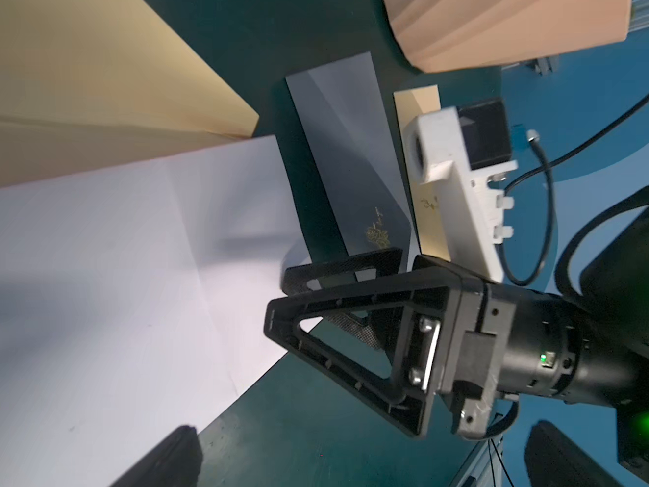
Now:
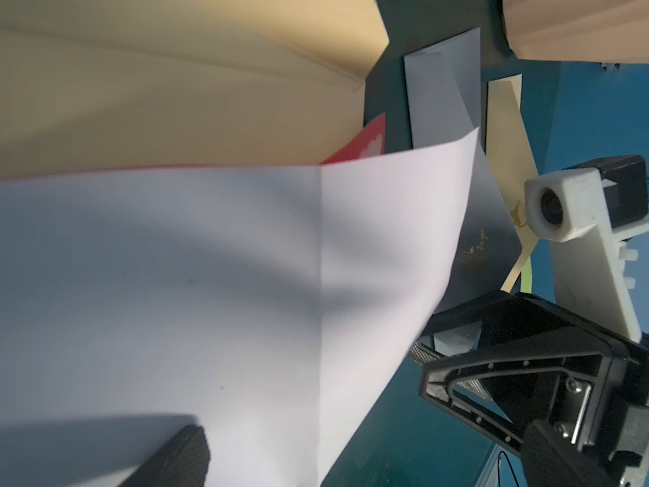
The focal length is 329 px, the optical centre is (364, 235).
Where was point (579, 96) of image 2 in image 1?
[522, 100]
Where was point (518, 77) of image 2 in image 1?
[433, 87]
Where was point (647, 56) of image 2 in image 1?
[510, 55]
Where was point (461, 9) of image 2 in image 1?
[347, 40]
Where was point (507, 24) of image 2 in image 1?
[402, 47]
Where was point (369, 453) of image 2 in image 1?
[305, 397]
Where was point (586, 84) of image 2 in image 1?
[526, 88]
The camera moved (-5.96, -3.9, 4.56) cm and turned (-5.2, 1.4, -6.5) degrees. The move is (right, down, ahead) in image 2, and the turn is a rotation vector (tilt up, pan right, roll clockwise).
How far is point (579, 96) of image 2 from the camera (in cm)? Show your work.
Match in image 1: (522, 100)
Lens distortion: small, but non-square pixels can throw off triangulation
Depth ≈ 59.3 cm
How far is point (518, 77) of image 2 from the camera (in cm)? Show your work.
Match in image 1: (433, 87)
Lens distortion: small, but non-square pixels can throw off triangulation
Depth ≈ 32.2 cm
